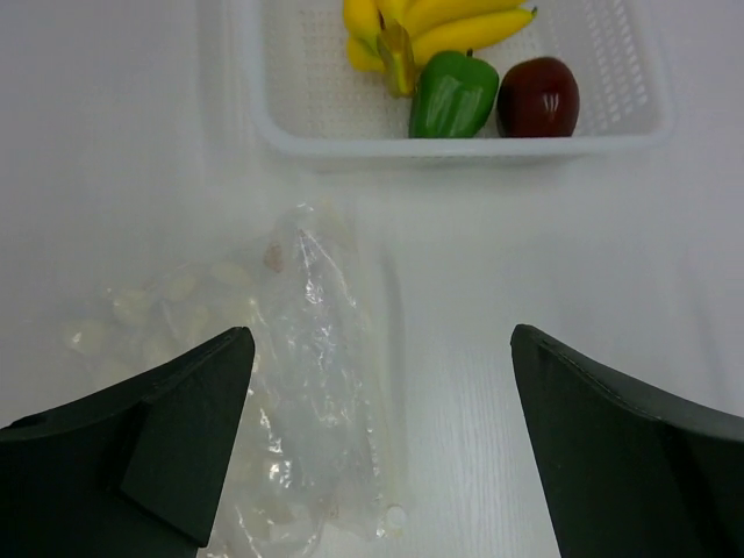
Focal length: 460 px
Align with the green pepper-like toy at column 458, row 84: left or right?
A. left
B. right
B.

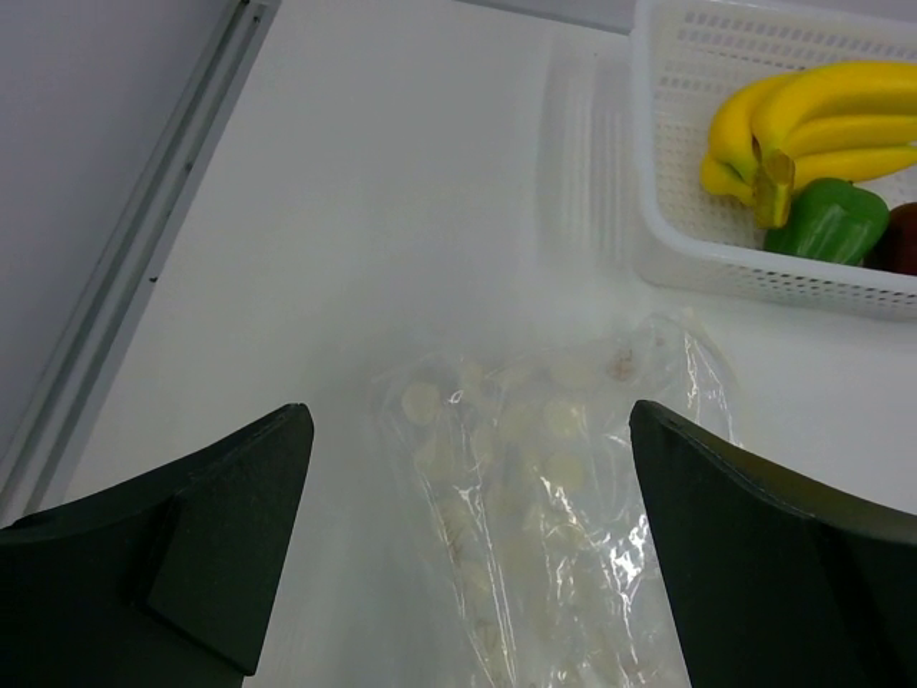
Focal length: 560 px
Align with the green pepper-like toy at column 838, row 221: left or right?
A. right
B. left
A.

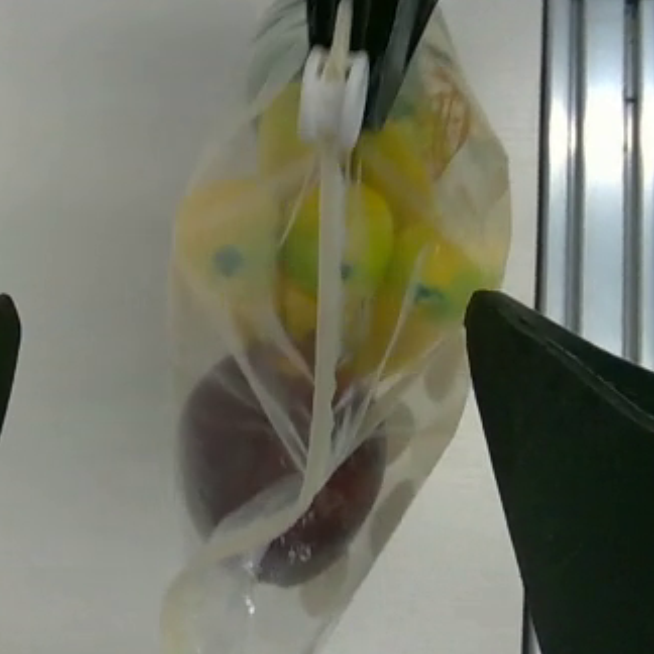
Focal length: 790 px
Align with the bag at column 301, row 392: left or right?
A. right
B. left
A.

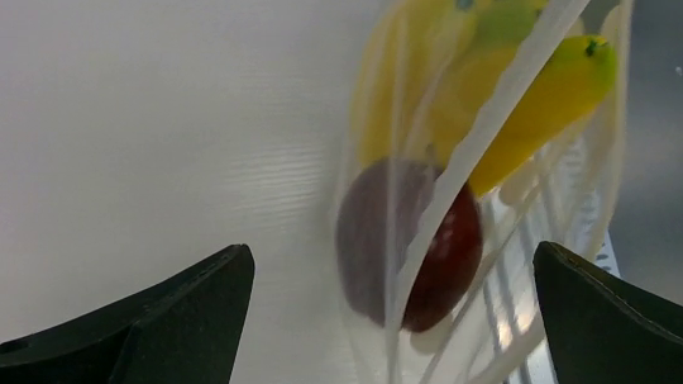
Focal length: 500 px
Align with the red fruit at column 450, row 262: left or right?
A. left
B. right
B.

